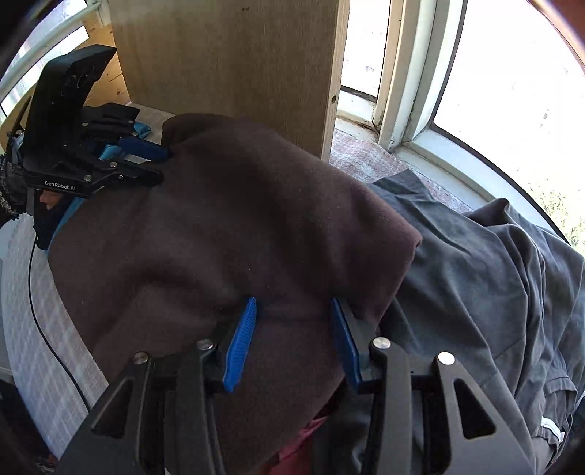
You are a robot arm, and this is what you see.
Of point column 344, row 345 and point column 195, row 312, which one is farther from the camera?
That's point column 195, row 312.
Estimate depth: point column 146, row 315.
Depth: 0.106 m.
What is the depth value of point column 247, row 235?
The depth is 0.126 m.
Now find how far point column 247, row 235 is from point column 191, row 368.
Close to 0.080 m.
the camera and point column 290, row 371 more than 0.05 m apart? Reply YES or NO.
YES
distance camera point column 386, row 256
I'd estimate 0.107 m.
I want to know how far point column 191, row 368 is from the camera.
It's about 0.060 m away.
